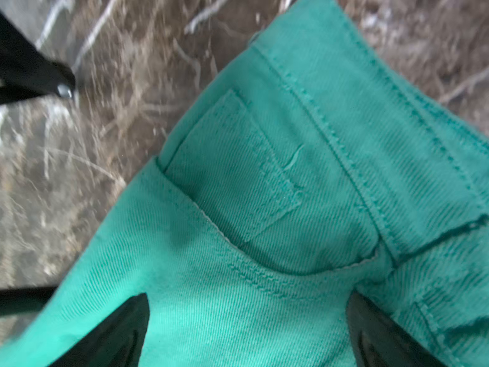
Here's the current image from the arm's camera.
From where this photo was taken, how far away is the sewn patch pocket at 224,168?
10.8 centimetres

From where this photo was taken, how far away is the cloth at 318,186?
9.5 centimetres

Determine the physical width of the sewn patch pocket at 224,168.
6.3 centimetres

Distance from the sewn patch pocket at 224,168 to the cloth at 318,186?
4.6 centimetres

